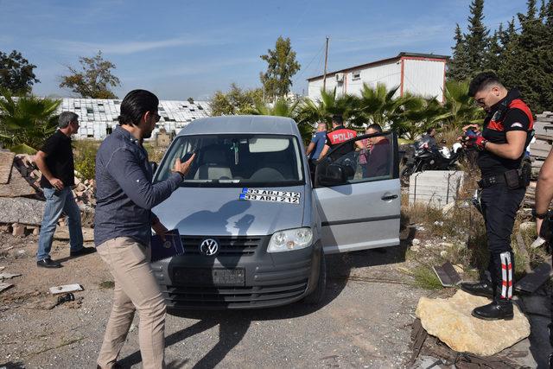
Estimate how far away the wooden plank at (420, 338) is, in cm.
356.8
